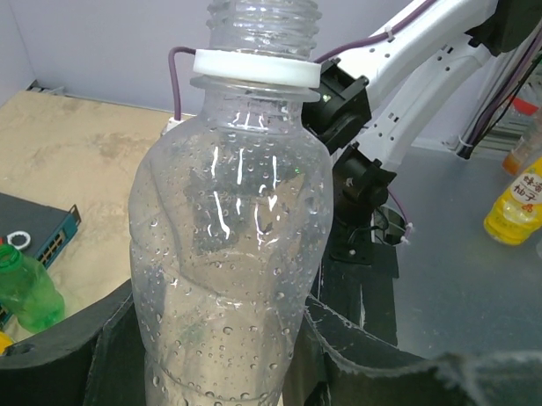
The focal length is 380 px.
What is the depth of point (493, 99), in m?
0.748
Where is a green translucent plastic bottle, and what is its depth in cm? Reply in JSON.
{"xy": [28, 296], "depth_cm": 45.0}
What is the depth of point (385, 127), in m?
0.547
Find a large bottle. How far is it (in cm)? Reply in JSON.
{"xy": [230, 201], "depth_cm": 8.2}
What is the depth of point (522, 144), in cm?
76.0
